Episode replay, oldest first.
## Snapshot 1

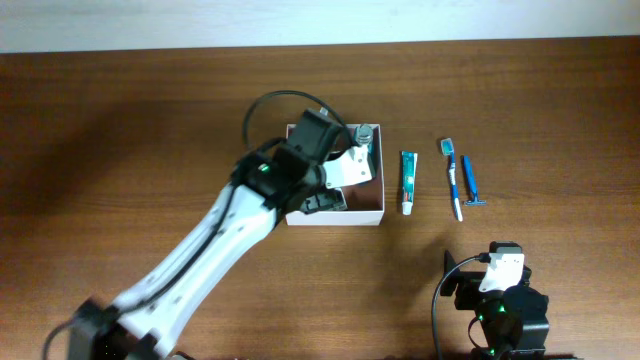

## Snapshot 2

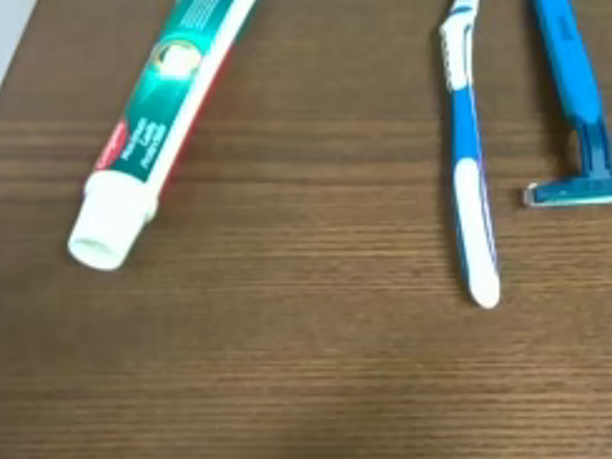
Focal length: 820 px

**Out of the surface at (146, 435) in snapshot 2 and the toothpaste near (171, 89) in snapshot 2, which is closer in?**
the surface at (146, 435) in snapshot 2

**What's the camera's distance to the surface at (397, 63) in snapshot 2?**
29.5 cm

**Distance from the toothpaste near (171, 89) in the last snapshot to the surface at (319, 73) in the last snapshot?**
5.4 cm

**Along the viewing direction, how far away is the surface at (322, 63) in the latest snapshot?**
30.0 cm

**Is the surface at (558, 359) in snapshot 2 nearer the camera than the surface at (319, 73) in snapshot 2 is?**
yep

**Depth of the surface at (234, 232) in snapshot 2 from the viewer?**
26.0 cm

